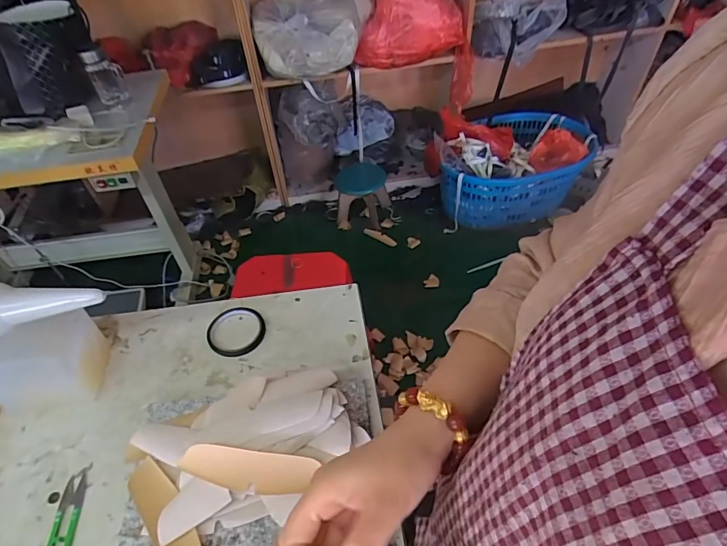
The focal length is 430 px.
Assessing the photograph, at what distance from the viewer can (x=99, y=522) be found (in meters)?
0.50

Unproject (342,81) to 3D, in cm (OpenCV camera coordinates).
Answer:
(-8.8, -74.8, 172.6)

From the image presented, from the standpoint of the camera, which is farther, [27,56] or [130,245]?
[130,245]

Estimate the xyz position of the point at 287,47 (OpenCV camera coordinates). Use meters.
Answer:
(-0.271, -0.787, 1.543)

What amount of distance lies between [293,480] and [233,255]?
1475 millimetres

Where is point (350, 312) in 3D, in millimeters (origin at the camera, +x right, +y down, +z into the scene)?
(-23, 67, 702)

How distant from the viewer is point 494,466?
0.732 ft

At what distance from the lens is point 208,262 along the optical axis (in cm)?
174.8

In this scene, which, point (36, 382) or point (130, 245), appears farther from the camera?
point (130, 245)

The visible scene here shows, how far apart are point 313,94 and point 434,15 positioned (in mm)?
557

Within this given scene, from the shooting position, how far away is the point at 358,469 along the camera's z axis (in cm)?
26.0

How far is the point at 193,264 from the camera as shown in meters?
1.67

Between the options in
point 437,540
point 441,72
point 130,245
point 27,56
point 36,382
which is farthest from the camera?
point 441,72

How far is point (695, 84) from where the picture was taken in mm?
213

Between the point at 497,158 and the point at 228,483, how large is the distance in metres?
1.63

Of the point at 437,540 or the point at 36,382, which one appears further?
the point at 36,382

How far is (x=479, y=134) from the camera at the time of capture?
5.818 ft

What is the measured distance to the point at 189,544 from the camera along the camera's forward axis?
1.471ft

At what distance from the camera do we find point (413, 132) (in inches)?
82.08

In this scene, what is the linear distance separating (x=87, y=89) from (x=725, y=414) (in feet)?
4.81

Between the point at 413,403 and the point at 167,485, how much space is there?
1.190 feet

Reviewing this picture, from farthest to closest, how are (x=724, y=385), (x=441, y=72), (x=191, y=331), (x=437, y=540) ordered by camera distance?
(x=441, y=72)
(x=191, y=331)
(x=437, y=540)
(x=724, y=385)

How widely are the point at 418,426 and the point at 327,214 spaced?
175.6 centimetres
